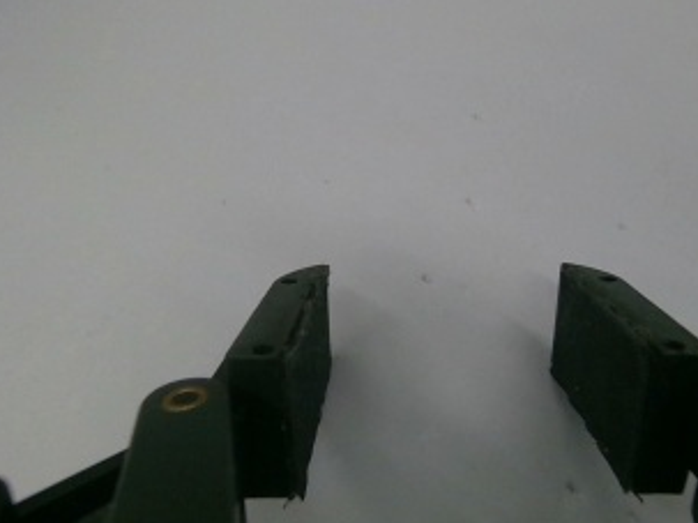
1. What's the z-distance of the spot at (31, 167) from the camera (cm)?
14.6 centimeters.
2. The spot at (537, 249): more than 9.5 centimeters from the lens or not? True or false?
True.
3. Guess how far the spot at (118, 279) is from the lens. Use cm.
12.5 centimeters.
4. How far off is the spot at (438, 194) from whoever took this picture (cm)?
13.2 centimeters.
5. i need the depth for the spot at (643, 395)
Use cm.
6.2 centimeters.
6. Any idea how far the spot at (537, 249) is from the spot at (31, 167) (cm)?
13.8 centimeters.
